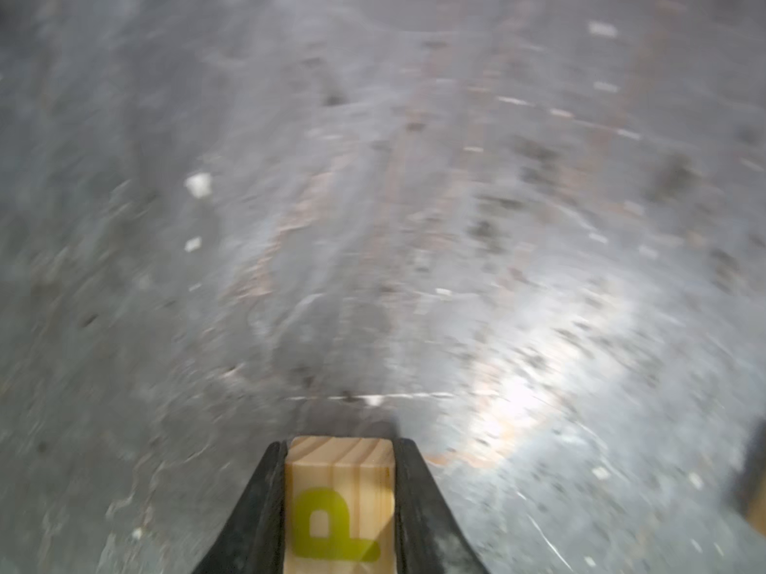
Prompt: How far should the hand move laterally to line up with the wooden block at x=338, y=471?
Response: Left by 0.1 cm

